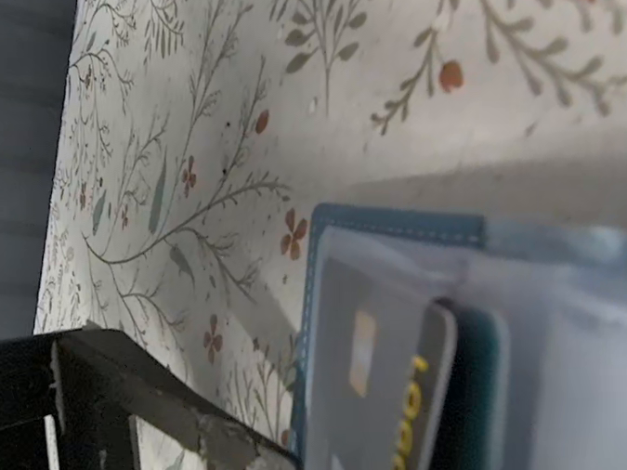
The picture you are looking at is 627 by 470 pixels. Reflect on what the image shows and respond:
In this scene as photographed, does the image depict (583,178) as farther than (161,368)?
No

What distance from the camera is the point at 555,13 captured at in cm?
9.9

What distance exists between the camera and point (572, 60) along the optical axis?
0.096 m

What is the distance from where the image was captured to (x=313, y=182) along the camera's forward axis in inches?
6.07

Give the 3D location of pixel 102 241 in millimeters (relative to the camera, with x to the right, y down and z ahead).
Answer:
(-119, 4, 341)

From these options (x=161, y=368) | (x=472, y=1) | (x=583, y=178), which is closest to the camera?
(x=583, y=178)

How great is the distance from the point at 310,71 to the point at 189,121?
3.42 inches

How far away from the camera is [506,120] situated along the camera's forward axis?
10.5 centimetres

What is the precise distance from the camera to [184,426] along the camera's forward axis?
5.39 inches

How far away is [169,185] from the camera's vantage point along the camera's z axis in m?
0.250

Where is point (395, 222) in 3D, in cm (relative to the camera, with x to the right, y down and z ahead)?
(1.5, -0.2, 12.4)

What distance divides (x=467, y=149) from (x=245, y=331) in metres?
0.089

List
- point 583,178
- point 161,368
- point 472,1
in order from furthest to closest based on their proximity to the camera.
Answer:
point 161,368
point 472,1
point 583,178

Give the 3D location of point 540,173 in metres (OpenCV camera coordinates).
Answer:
(0.033, -0.008, 0.097)

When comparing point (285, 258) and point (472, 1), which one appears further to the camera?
point (285, 258)

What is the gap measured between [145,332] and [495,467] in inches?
7.75

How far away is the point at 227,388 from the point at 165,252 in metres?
0.078

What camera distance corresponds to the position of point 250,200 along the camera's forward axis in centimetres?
18.3

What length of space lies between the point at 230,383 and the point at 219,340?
15mm

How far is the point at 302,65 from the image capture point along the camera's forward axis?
165 mm

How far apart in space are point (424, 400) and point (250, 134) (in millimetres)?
115

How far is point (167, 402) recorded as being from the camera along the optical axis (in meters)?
0.140
